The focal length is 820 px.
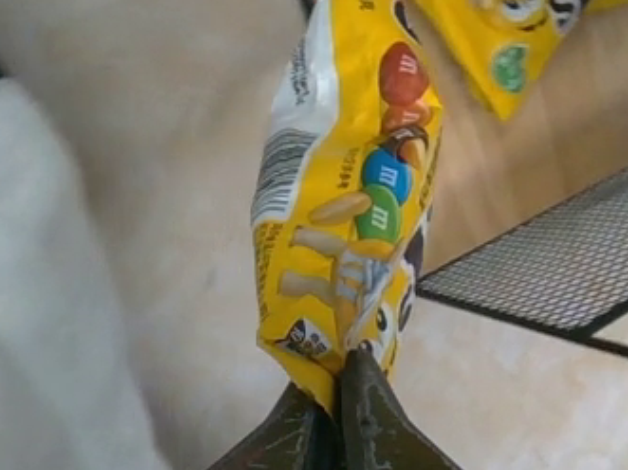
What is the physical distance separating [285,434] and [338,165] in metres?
0.056

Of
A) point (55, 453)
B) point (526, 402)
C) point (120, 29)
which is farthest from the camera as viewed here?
point (526, 402)

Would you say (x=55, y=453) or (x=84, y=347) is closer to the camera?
(x=55, y=453)

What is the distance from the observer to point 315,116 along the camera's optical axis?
145mm

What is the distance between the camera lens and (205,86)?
10.59 inches

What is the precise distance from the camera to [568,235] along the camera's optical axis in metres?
0.288

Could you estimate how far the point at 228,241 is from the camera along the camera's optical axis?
0.278m

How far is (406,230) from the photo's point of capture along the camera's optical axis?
142 mm

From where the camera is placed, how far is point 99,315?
0.180 m

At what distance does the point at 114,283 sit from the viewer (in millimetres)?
264

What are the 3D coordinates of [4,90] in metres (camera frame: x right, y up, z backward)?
(-0.065, 0.031, -0.178)

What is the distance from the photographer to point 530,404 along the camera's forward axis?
1.124 feet

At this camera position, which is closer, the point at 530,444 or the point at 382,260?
the point at 382,260

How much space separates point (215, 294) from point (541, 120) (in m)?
0.139

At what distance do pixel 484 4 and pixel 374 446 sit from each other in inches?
7.66

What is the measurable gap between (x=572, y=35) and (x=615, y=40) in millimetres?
22

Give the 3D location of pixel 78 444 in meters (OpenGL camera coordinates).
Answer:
(-0.045, -0.041, -0.160)
